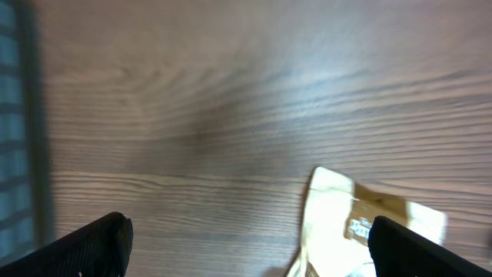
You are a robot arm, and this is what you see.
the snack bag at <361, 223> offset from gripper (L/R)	4.7 inches to the right.
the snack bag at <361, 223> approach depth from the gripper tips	4.9 inches.
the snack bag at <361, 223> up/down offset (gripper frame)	4.8 inches down.
